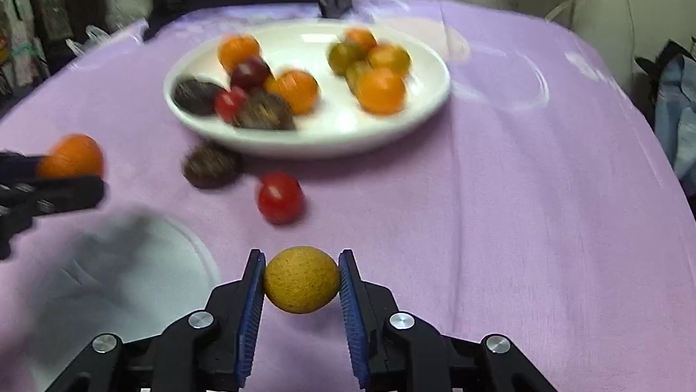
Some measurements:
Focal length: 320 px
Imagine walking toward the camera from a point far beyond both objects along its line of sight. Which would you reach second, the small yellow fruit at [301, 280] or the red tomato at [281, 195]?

the small yellow fruit

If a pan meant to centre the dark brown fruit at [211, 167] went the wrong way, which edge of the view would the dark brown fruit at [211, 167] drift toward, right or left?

left

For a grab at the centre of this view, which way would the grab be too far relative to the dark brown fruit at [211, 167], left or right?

right

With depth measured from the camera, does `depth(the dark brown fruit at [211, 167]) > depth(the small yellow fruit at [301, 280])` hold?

yes

